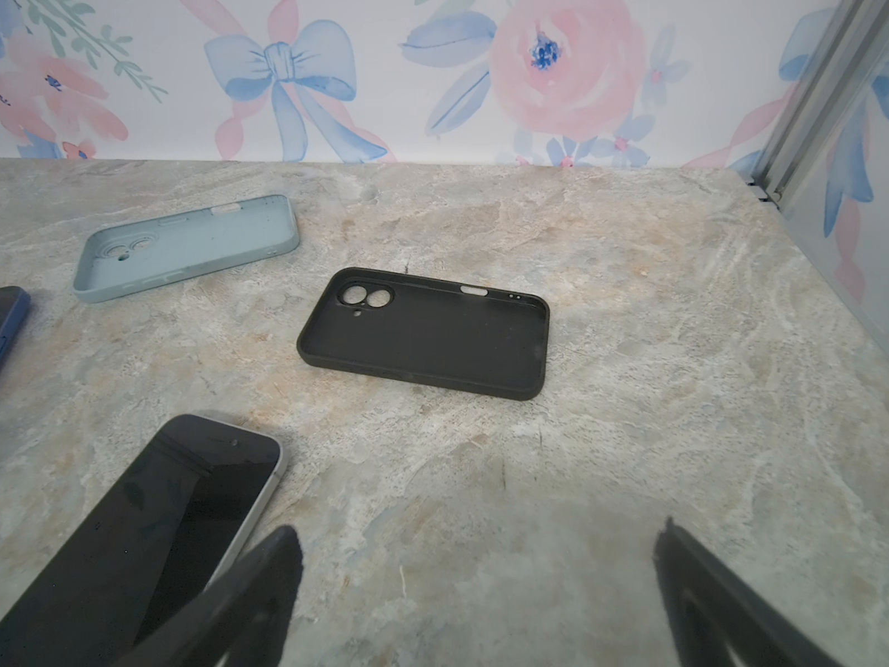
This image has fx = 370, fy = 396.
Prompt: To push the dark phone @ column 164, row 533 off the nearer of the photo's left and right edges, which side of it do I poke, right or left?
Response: Right

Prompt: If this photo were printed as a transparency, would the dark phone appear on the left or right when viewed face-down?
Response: Right

